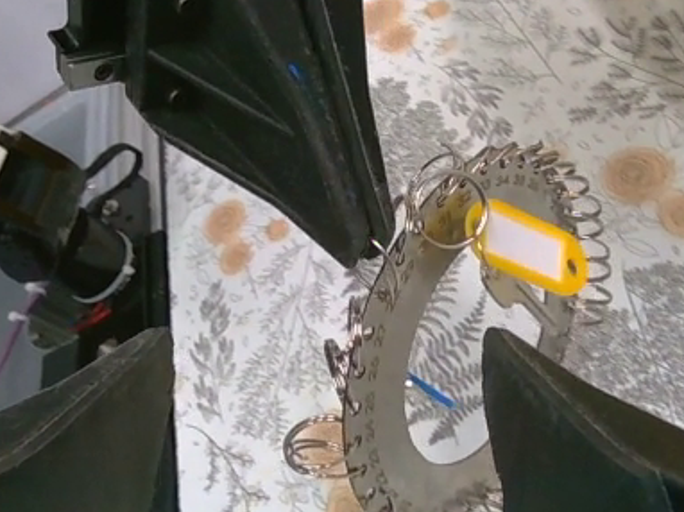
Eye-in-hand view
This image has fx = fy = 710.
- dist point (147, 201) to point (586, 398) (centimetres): 55
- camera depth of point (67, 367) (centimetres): 56
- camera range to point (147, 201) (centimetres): 61
